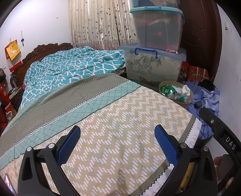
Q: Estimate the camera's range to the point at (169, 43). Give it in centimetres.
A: The camera is 44 centimetres from the point at (169, 43).
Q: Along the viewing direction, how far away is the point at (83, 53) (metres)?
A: 1.34 metres.
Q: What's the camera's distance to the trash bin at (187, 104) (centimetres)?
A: 36 centimetres.
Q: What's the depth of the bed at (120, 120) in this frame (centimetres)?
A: The depth is 30 centimetres.
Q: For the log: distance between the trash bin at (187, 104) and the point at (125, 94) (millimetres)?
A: About 311 millimetres.
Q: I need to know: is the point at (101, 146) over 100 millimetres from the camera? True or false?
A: True
